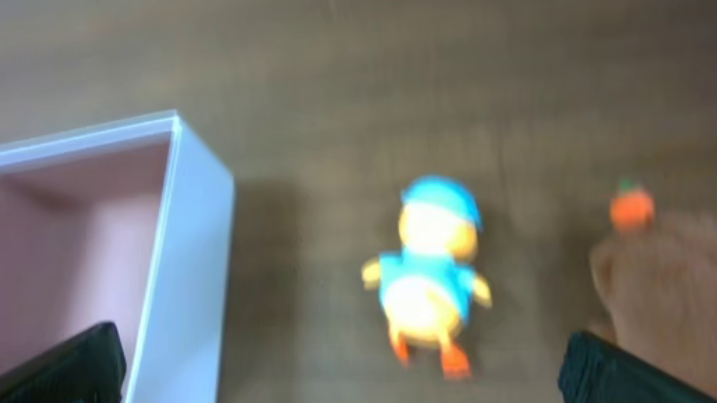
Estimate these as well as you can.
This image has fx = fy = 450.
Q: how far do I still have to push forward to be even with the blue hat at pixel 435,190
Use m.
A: Roughly 0.195 m
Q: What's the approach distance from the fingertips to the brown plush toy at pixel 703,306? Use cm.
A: Roughly 8.5 cm
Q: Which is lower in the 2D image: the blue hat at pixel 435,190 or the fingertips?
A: The fingertips
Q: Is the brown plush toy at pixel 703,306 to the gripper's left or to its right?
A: Right
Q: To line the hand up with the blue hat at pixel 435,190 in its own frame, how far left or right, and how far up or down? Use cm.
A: 5.5 cm to the right, then 5.8 cm down
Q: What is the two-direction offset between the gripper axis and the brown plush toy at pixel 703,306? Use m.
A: 0.155 m to the right, then 0.061 m down
